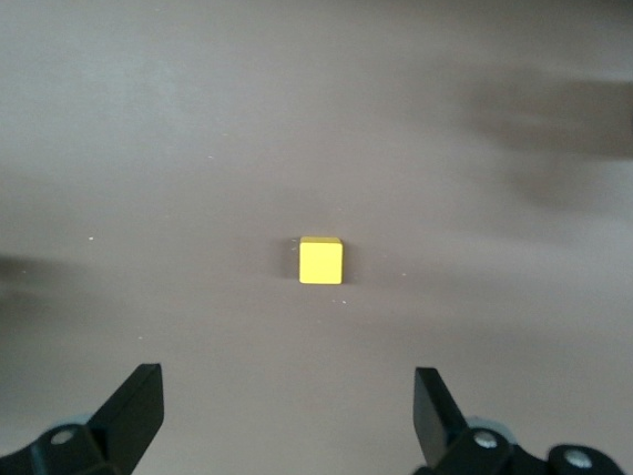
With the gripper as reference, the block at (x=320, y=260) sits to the right.
